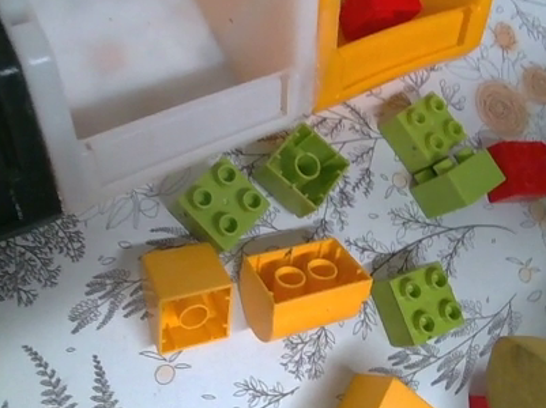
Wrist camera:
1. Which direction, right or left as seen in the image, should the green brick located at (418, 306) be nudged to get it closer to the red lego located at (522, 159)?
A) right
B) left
A
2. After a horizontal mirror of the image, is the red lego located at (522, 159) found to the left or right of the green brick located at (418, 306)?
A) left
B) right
A
